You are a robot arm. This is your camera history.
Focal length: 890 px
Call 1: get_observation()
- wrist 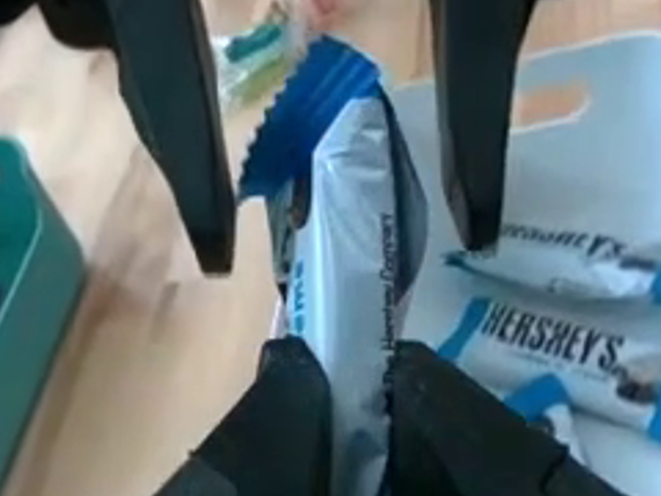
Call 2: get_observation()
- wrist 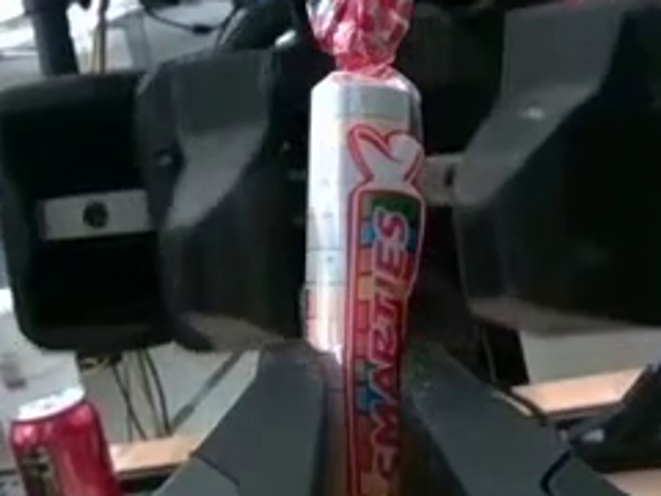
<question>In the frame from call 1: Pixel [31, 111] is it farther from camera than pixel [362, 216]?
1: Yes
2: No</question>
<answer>1</answer>
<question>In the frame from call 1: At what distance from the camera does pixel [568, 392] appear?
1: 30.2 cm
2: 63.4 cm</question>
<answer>1</answer>
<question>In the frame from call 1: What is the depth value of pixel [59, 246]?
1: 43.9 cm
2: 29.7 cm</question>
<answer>1</answer>
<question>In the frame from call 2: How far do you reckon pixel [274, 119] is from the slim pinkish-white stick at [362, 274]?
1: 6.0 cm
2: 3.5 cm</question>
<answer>1</answer>
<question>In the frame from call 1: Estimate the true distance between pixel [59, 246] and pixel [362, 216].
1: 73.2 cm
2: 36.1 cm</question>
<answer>2</answer>
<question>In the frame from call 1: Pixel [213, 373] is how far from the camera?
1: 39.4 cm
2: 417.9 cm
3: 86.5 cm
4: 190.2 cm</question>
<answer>1</answer>
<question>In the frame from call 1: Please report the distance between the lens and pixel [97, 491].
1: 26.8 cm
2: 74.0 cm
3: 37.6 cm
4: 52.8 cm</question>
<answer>3</answer>
